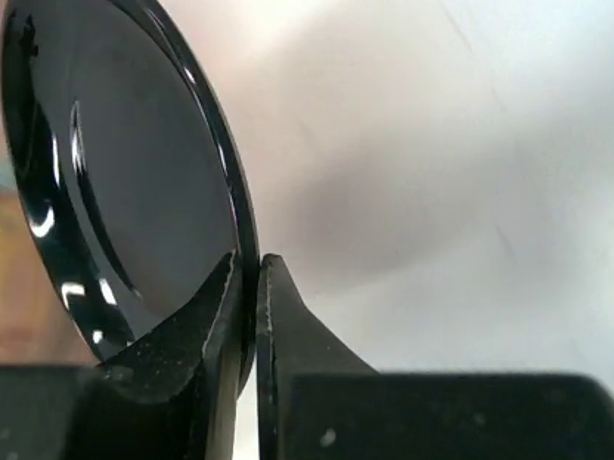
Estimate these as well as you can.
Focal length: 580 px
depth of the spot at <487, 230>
0.283m
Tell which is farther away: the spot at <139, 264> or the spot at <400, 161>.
the spot at <400, 161>
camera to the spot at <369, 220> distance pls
0.323m
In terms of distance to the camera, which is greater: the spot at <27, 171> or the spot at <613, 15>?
the spot at <613, 15>
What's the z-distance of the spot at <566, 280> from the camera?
0.260m
